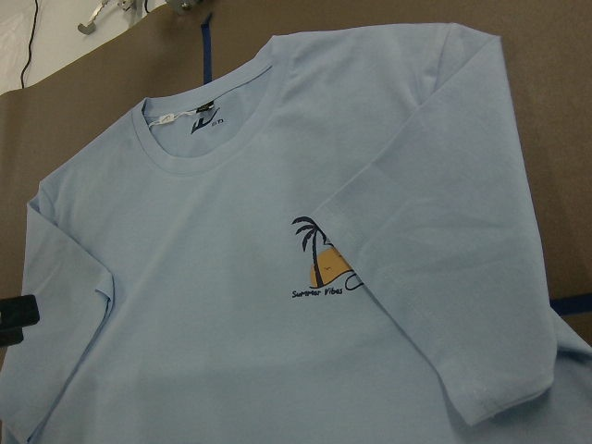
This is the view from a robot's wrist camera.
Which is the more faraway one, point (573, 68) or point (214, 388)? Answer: point (214, 388)
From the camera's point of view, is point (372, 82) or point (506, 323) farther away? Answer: point (372, 82)
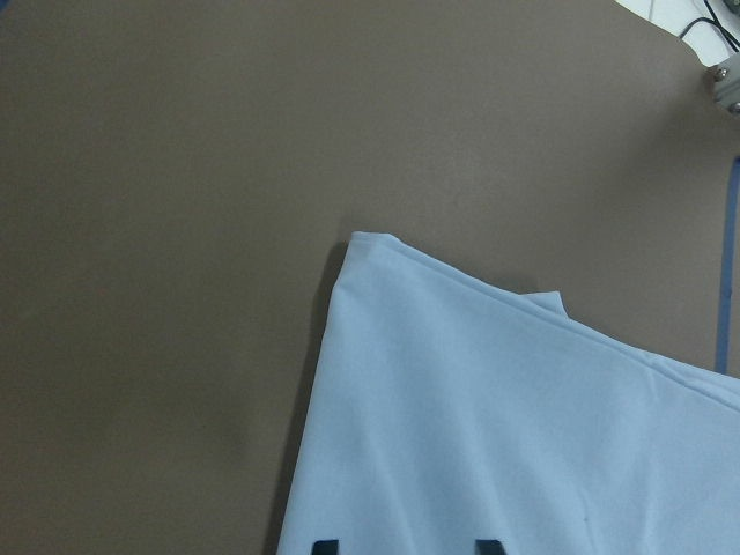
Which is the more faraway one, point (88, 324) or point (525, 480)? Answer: point (525, 480)
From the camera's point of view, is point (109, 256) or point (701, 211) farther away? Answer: point (701, 211)
